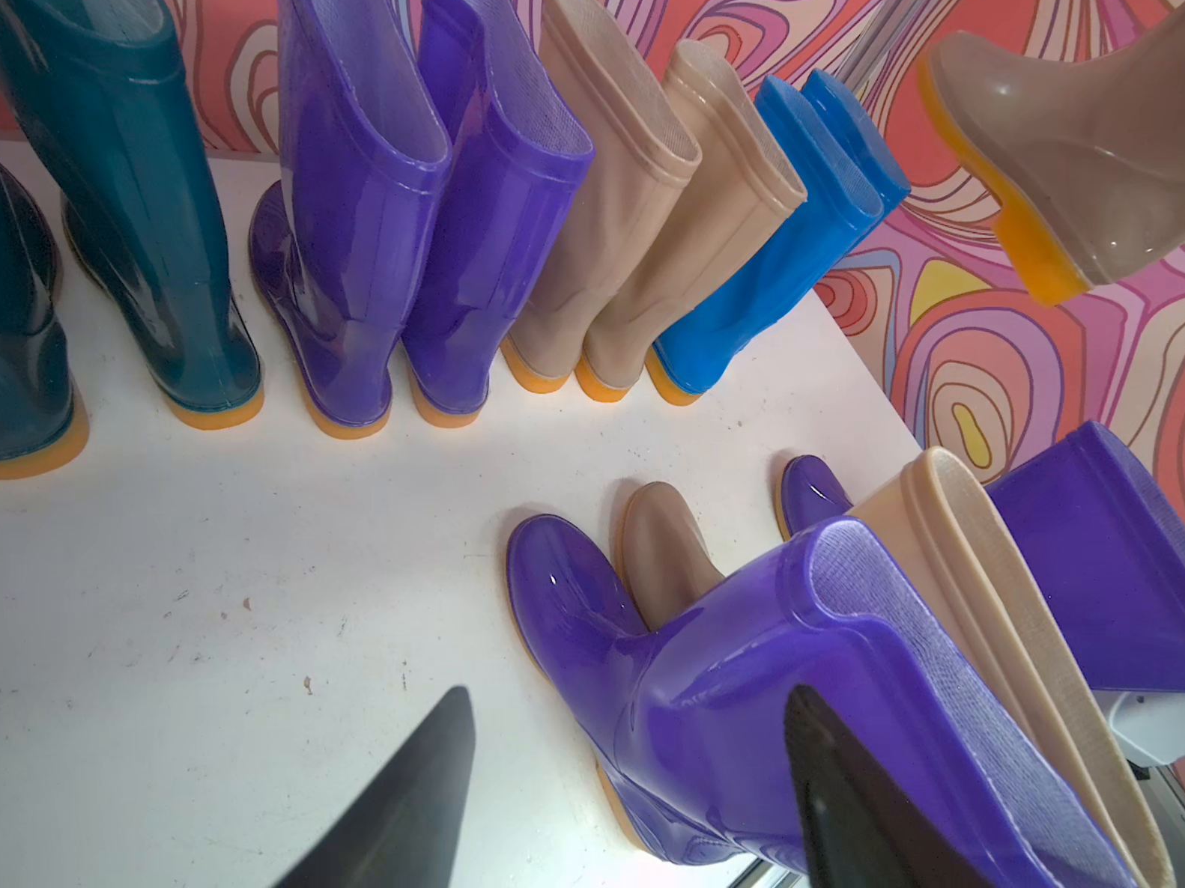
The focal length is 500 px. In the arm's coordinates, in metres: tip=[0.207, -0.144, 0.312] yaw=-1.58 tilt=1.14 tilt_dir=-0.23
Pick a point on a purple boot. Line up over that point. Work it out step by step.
Purple boot: pixel (338, 256)
Going straight down, the gripper lands at: (424, 783)
Gap right in the image ≈ -0.109 m
Gap up in the image ≈ 0.194 m
Image right, in the arm's axes = (cos(yaw), sin(yaw)) = (cos(-1.58), sin(-1.58)) = (-0.009, -1.000)
Image up, in the arm's axes = (-sin(yaw), cos(yaw)) = (1.000, -0.009)
Move = gap right × image right + gap up × image up = -0.109 × (-0.009, -1.000) + 0.194 × (1.000, -0.009) = (0.195, 0.107) m
Target = tip + move = (0.207, -0.144) + (0.195, 0.107) = (0.402, -0.037) m
Distance to move = √(0.195² + 0.107²) = 0.222 m
Already lined up (within 0.02 m)? 0.222 ≥ 0.02, so no
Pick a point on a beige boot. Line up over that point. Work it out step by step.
Beige boot: pixel (743, 193)
Going straight down, the gripper lands at: (424, 783)
Gap right in the image ≈ 0.109 m
Gap up in the image ≈ 0.315 m
Image right, in the arm's axes = (cos(yaw), sin(yaw)) = (cos(-1.58), sin(-1.58)) = (-0.009, -1.000)
Image up, in the arm's axes = (-sin(yaw), cos(yaw)) = (1.000, -0.009)
Move = gap right × image right + gap up × image up = 0.109 × (-0.009, -1.000) + 0.315 × (1.000, -0.009) = (0.314, -0.112) m
Target = tip + move = (0.207, -0.144) + (0.314, -0.112) = (0.521, -0.256) m
Distance to move = √(0.314² + (-0.112)²) = 0.333 m
Already lined up (within 0.02 m)? 0.333 ≥ 0.02, so no
